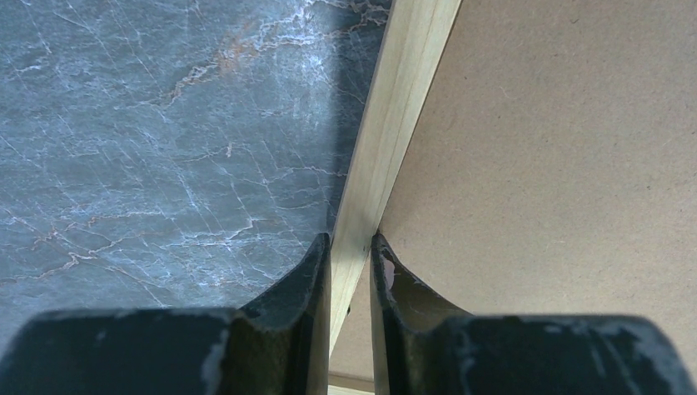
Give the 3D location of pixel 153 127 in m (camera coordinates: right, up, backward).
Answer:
(-0.072, 0.026, -0.134)

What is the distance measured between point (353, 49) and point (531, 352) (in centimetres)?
9.9

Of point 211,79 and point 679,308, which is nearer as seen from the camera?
point 211,79

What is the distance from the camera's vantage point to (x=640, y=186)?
0.394ft

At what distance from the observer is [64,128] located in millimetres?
138

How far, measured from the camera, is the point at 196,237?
0.171 m

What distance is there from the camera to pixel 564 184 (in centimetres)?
12.3

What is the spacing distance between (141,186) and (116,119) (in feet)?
0.103

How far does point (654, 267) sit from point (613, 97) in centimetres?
8.6

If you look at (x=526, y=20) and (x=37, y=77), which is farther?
(x=37, y=77)

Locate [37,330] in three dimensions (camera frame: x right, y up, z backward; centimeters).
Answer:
(-2.9, -1.2, -3.4)

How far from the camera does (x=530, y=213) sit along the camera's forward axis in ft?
0.436

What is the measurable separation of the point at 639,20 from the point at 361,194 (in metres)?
0.092

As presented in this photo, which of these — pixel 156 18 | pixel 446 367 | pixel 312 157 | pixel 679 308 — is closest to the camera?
pixel 446 367

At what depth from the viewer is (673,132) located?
10.7 centimetres

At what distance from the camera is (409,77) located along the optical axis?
0.333ft

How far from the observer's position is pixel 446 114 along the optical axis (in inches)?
4.46

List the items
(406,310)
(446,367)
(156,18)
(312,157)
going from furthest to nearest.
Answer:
(312,157)
(156,18)
(406,310)
(446,367)

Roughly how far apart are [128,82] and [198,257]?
9.0 cm

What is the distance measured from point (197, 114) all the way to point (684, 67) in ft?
0.491

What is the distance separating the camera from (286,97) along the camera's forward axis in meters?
0.121

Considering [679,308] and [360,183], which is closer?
[360,183]

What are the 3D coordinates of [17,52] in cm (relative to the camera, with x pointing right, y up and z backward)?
(-10.9, 4.8, -12.0)
